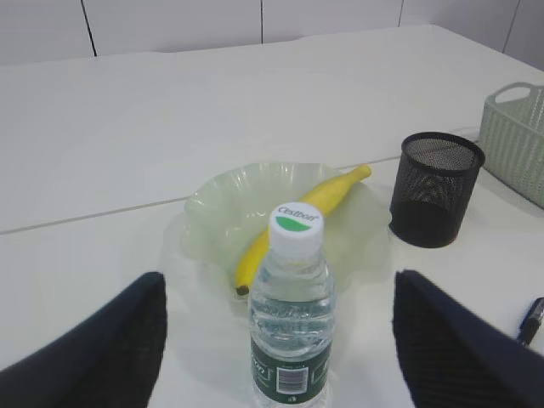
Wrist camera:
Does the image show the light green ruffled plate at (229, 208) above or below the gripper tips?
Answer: above
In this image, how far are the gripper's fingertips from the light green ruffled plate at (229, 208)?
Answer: 36.4 cm
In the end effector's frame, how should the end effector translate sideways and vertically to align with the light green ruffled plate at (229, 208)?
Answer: left 5.4 cm, down 12.0 cm
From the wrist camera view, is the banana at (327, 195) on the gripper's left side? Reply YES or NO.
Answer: NO
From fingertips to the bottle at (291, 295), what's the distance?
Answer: 13.6 cm
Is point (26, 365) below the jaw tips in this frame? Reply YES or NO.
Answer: YES
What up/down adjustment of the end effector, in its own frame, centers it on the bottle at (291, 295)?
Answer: down 7.7 cm
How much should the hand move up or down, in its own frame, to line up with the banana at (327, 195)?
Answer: down 9.8 cm
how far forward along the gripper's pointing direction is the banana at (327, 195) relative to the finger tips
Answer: 32.6 cm
